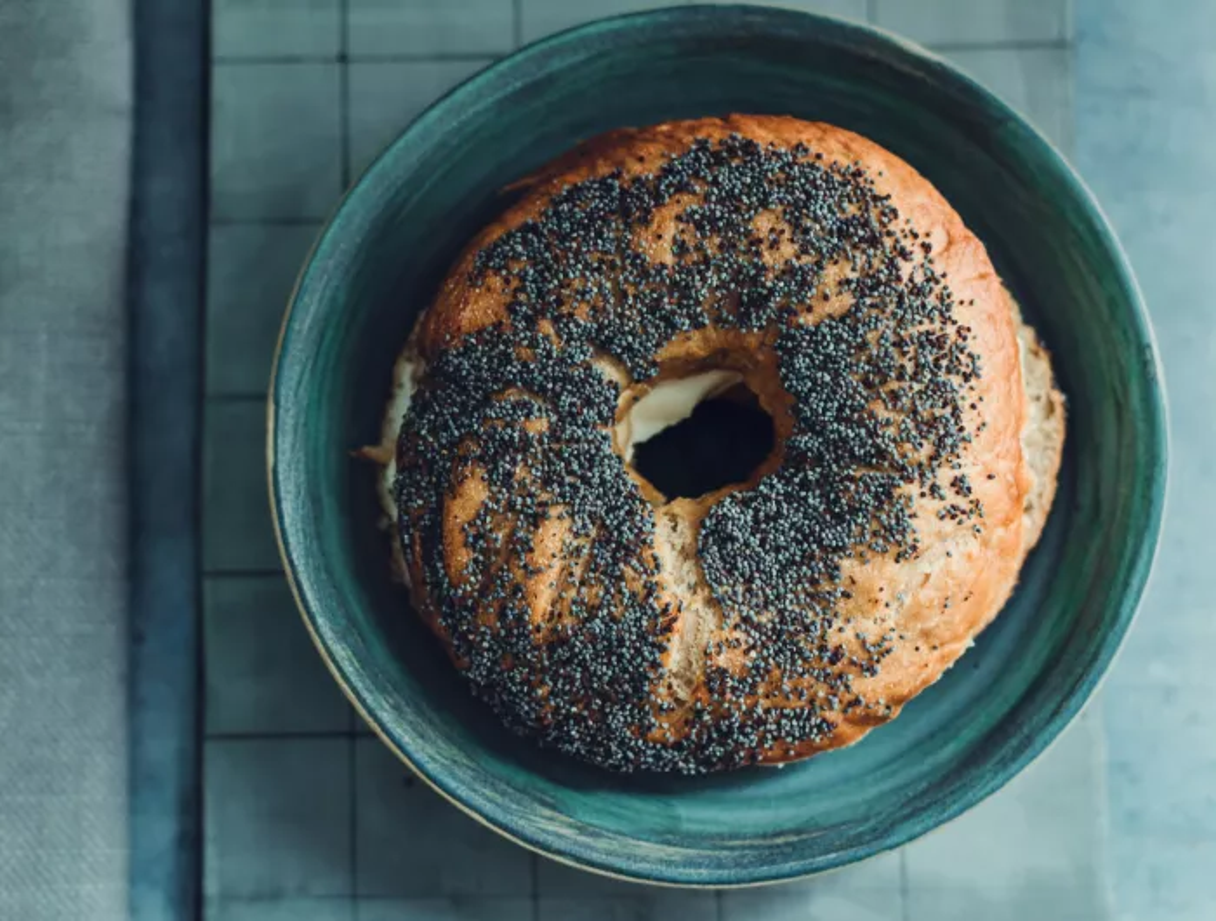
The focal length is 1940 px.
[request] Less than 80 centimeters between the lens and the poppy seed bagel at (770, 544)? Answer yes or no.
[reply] Yes.
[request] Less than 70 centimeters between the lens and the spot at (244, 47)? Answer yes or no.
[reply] Yes.
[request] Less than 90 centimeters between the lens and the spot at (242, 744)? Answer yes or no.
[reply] Yes.
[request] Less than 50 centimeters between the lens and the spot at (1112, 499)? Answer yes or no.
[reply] Yes.
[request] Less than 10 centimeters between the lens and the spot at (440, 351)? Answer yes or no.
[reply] No.
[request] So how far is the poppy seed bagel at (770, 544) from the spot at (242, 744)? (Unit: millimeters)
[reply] Roughly 118 millimeters.
